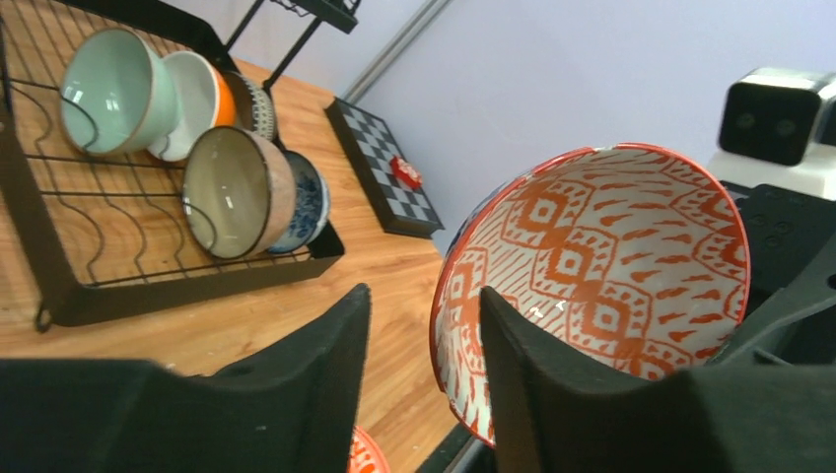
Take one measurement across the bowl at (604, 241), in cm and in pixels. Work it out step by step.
Actual span: about 11.1 cm
Edge pixels: (430, 337), (739, 217)
Apparent span = sqrt((739 - 430)^2 + (337 - 217)^2) = 331 px
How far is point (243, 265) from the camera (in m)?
0.466
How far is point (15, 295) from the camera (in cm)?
30.5
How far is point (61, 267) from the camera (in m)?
0.280
